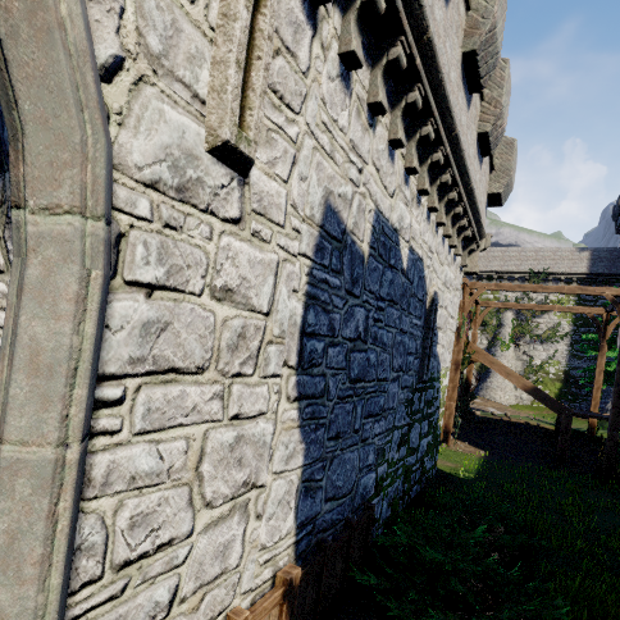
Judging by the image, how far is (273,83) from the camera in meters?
3.84

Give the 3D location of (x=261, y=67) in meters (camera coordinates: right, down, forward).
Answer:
(-0.40, -1.94, 3.45)

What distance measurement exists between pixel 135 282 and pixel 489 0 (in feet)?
29.9

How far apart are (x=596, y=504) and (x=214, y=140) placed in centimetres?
1557

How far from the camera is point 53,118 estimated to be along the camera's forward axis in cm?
194

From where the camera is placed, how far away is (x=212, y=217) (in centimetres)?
322

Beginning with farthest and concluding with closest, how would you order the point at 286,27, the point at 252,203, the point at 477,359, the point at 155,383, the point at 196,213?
the point at 477,359 → the point at 286,27 → the point at 252,203 → the point at 196,213 → the point at 155,383

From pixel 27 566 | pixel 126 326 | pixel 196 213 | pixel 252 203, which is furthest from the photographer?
pixel 252 203

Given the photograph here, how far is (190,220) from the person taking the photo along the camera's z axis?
3014 millimetres

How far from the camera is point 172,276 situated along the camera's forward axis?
9.47 feet

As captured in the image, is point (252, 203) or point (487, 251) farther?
point (487, 251)

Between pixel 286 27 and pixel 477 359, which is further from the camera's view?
pixel 477 359

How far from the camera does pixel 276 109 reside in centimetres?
391

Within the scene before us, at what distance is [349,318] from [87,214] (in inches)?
171

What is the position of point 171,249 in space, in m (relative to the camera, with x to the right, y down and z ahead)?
(-0.98, -0.42, 2.86)

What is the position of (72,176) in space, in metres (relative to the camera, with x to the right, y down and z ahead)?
(-1.17, -0.65, 1.98)

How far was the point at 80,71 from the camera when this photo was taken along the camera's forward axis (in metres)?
1.99

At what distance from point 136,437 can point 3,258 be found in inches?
56.3

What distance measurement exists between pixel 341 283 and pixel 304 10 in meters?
2.95

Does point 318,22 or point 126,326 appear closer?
point 126,326

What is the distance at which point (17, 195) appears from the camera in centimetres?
198

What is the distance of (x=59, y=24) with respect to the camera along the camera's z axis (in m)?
1.89

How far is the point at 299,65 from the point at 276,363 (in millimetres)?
2930
